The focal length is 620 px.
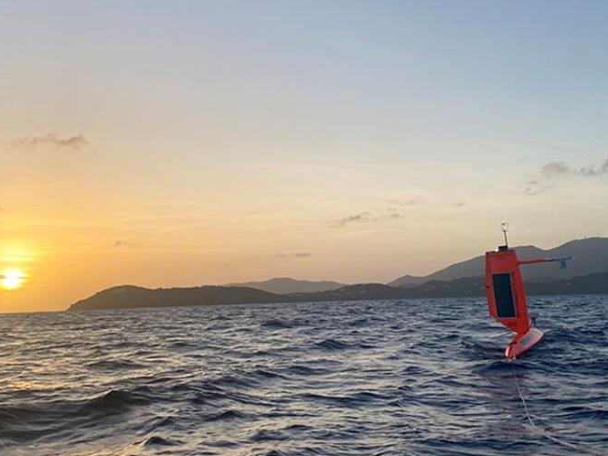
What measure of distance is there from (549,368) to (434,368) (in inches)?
168

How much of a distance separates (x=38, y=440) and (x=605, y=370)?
19.5 meters

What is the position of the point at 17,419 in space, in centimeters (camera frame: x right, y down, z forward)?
(-739, 496, 1566)

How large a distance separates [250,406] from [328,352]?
1472 centimetres

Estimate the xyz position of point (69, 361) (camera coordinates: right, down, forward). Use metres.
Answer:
(-11.36, 6.49, 29.52)

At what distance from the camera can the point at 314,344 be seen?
35.9 metres

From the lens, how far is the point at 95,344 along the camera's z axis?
41.4 meters

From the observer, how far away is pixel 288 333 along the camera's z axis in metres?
48.5

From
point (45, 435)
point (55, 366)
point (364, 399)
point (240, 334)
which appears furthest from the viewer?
point (240, 334)

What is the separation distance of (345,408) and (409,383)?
5095 millimetres

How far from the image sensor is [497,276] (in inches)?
1142

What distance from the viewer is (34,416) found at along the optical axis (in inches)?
634

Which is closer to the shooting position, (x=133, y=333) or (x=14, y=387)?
(x=14, y=387)

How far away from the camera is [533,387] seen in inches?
783

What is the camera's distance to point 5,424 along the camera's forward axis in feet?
49.8

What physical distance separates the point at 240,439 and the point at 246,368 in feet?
38.1

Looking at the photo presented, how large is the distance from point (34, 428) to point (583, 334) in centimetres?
3352

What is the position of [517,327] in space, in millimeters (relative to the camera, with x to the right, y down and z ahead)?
(10106, 4720, 29536)

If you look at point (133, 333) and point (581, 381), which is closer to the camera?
point (581, 381)

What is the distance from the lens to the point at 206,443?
42.6 feet

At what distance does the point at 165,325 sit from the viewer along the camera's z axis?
6663 cm

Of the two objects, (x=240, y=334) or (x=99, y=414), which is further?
(x=240, y=334)

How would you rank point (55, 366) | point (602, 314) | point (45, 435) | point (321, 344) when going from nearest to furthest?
point (45, 435) < point (55, 366) < point (321, 344) < point (602, 314)
